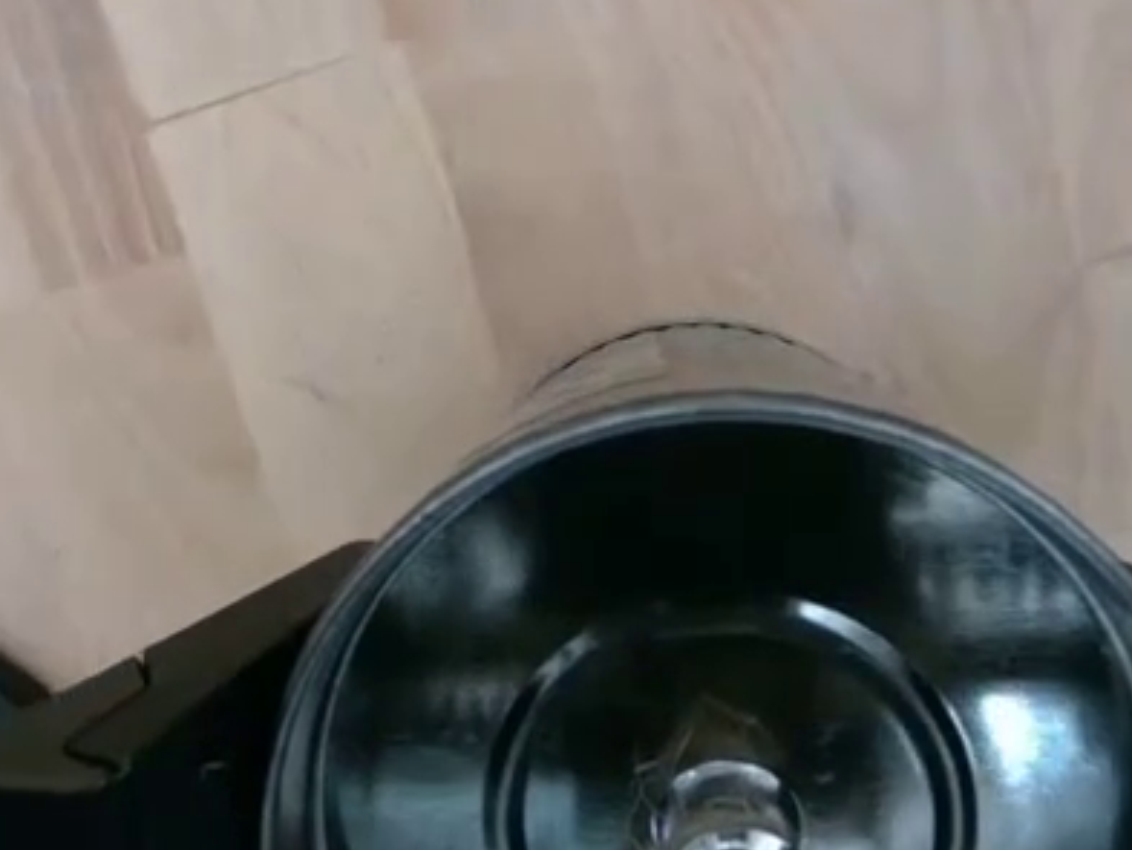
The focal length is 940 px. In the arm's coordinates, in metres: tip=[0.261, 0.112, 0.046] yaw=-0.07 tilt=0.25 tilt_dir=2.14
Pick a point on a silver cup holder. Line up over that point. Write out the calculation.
Silver cup holder: pixel (747, 672)
Where the gripper would land: (701, 577)
Error right in the image ≈ 0.006 m
Error up in the image ≈ 0.004 m
Image right, in the arm's axes = (cos(yaw), sin(yaw)) = (cos(-0.07), sin(-0.07)) = (0.998, -0.070)
Image up, in the arm's axes = (-sin(yaw), cos(yaw)) = (0.070, 0.998)
Move = error right × image right + error up × image up = 0.006 × (0.998, -0.070) + 0.004 × (0.070, 0.998) = (0.006, 0.004) m
Target = tip + move = (0.261, 0.112) + (0.006, 0.004) = (0.267, 0.116) m
Distance to move = √(0.006² + 0.004²) = 0.007 m
Already lined up (within 0.02 m)? 0.007 < 0.02, so yes
